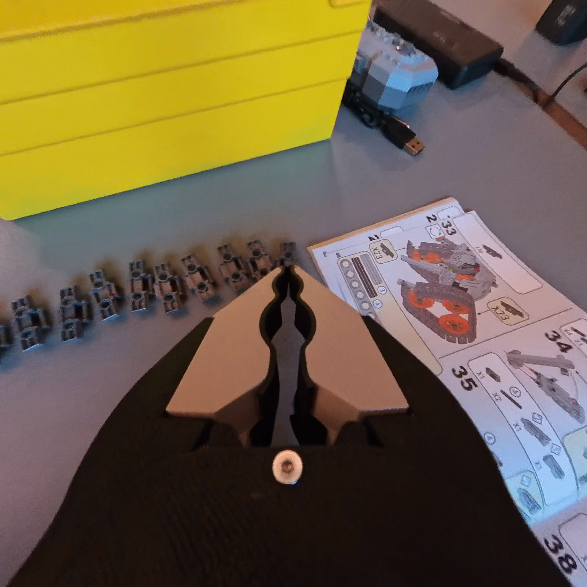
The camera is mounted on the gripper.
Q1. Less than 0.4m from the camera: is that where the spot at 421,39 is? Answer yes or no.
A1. Yes.

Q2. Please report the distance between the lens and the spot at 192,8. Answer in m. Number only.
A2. 0.116

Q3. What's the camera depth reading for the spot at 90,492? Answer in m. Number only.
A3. 0.050

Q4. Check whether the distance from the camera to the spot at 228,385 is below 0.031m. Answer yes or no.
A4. No.

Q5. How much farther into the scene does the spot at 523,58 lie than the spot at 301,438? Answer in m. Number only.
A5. 0.131

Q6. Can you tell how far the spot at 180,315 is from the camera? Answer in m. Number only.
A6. 0.166

